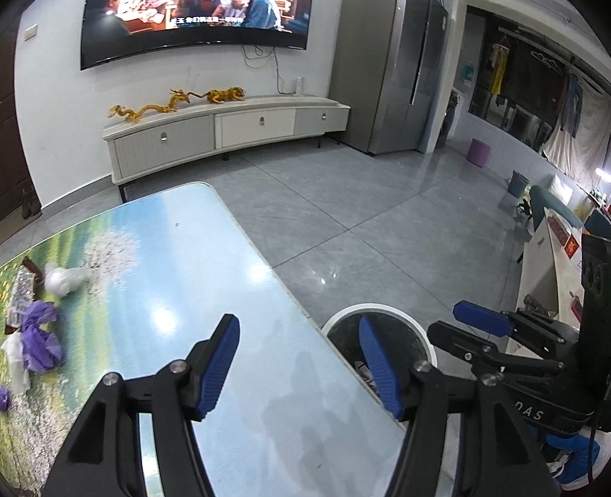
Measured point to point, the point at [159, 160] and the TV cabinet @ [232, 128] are 47.5 centimetres apart.
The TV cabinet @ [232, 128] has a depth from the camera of 131.7 centimetres.
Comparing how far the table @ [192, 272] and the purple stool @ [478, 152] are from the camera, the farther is the purple stool.
